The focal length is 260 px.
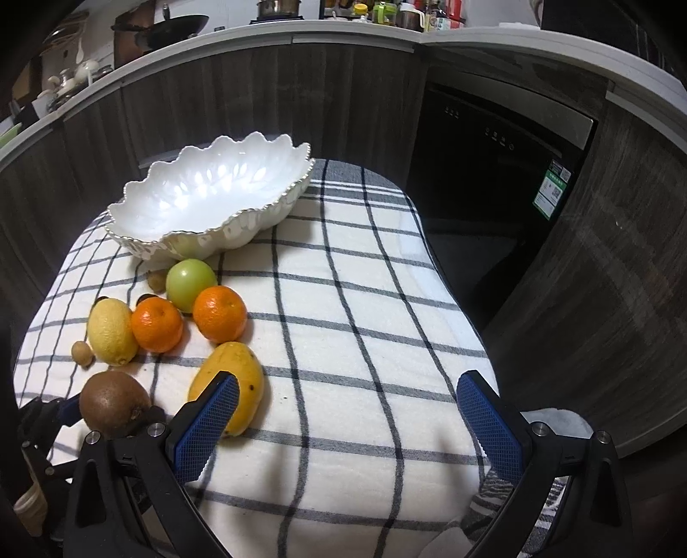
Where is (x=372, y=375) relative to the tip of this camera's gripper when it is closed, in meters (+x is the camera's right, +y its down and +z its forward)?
(0.017, 0.024, 0.064)

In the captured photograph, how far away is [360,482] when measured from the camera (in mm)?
140

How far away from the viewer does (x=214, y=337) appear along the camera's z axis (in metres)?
0.183

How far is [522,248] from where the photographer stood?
1.226 feet

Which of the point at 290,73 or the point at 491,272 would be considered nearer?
the point at 491,272

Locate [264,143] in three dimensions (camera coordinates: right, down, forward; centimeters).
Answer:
(-13.3, -24.2, 35.7)

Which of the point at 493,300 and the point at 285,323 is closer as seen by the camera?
the point at 285,323

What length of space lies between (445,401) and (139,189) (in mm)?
463

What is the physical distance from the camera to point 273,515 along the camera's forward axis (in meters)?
0.120

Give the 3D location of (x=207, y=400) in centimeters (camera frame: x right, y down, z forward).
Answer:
(-5.1, 3.8, 8.1)

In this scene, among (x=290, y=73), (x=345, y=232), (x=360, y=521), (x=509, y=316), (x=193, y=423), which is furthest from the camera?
(x=290, y=73)

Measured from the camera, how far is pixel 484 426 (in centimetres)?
7.7

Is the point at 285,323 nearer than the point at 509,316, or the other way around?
the point at 285,323

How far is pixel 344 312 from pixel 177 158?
37.9 centimetres

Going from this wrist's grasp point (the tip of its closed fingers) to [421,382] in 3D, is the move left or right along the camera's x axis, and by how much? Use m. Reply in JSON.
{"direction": "right", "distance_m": 0.055}

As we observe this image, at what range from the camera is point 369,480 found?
141mm

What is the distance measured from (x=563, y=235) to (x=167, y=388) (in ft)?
1.591

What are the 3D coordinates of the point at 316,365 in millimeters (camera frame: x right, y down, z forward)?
(-24, 54, 196)

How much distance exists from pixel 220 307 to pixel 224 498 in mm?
139

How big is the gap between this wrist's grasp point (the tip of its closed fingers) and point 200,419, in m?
0.077

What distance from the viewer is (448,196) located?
0.614 metres

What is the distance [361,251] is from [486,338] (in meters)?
0.370

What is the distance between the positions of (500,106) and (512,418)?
1.701 feet

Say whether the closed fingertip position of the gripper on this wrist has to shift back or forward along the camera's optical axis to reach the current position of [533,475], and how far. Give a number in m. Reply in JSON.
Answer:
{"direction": "back", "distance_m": 0.086}

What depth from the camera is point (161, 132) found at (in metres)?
0.590

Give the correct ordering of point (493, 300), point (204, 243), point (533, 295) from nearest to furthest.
point (204, 243)
point (533, 295)
point (493, 300)

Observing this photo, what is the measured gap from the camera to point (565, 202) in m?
0.257
